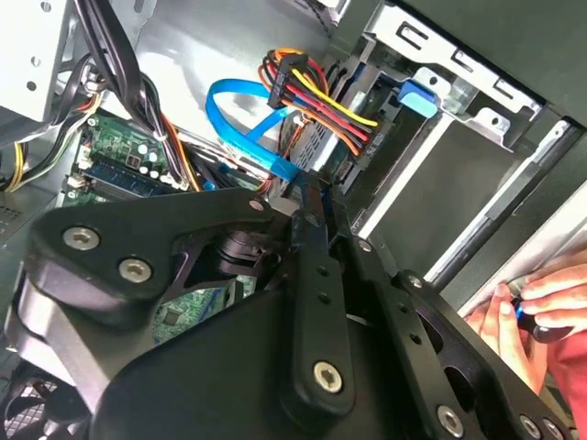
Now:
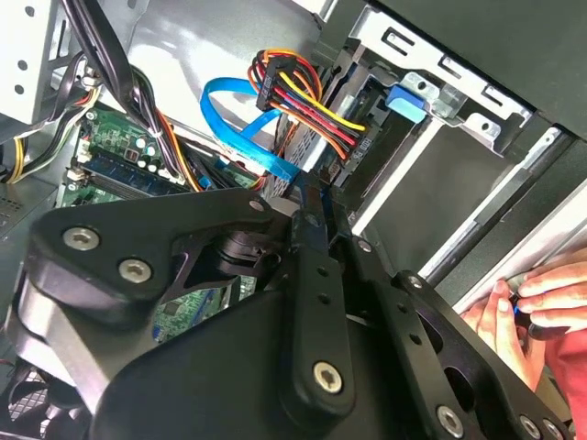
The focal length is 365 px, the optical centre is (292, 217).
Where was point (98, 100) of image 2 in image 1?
[100, 106]
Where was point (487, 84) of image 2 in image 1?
[498, 78]
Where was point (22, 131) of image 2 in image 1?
[27, 134]
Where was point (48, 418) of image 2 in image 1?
[45, 434]
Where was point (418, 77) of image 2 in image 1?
[430, 72]
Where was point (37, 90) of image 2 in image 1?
[49, 87]
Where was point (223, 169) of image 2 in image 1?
[227, 174]
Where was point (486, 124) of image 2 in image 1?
[496, 118]
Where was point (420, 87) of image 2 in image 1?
[431, 82]
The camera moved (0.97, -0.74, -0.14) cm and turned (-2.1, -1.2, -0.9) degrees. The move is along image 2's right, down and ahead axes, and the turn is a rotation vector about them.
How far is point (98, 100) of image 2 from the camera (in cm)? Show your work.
Match in image 1: (100, 106)
Lens distortion: small
Corrected for the turn = (100, 106) rotated by (2.1, 1.2, 0.9) degrees = (109, 90)
Parallax in x = 109 − 98 = 11 px
Pixels from centre = 109 − 292 = -183 px
Depth = (focal length × move right − pixels from centre × move ahead) / parallax = (365 × 0.97 − (-183) × (-0.14)) / 11 = (354.05 − 25.62) / 11 = 328.43 / 11 = 29.9 cm
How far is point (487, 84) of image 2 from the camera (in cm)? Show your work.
Match in image 1: (498, 78)
Lens distortion: small
Corrected for the turn = (498, 78) rotated by (2.1, 1.2, 0.9) degrees = (514, 64)
Parallax in x = 514 − 487 = 27 px
Pixels from centre = 514 − 292 = 222 px
Depth = (focal length × move right − pixels from centre × move ahead) / parallax = (365 × 0.97 − 222 × (-0.14)) / 27 = (354.05 − (-31.08)) / 27 = 385.13 / 27 = 14.3 cm
